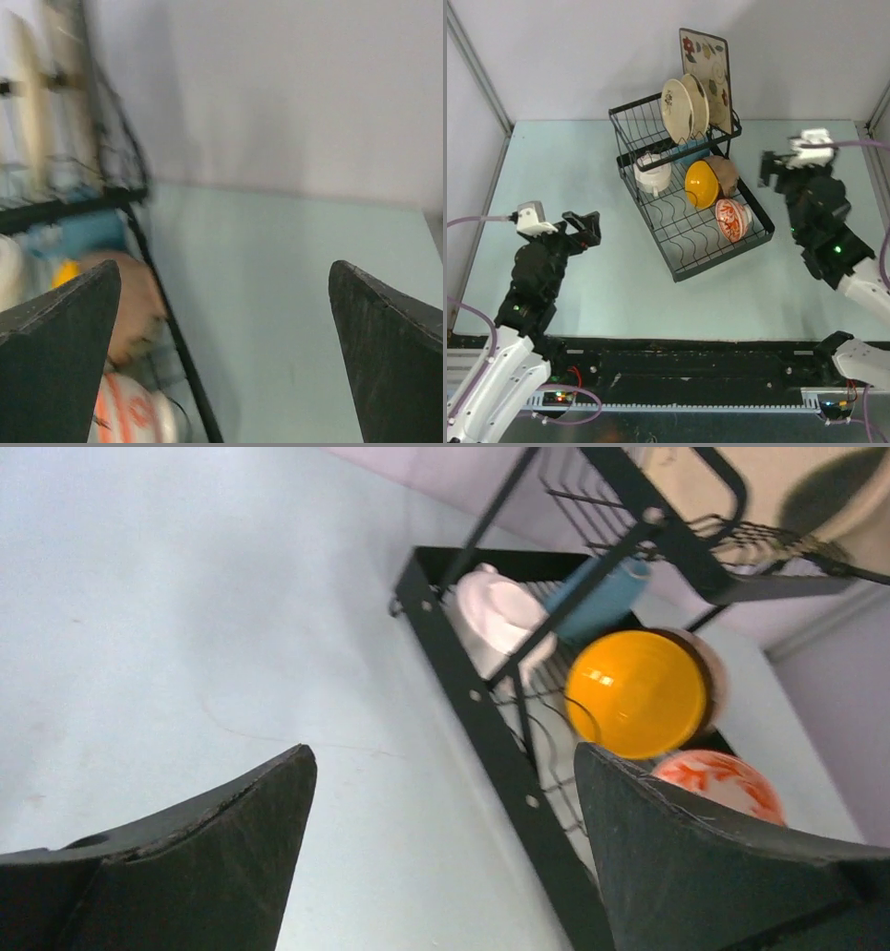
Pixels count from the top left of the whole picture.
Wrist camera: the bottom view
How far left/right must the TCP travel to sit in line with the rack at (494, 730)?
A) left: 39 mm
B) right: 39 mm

B) right: 39 mm

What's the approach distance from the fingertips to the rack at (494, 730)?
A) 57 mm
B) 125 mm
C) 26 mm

B) 125 mm

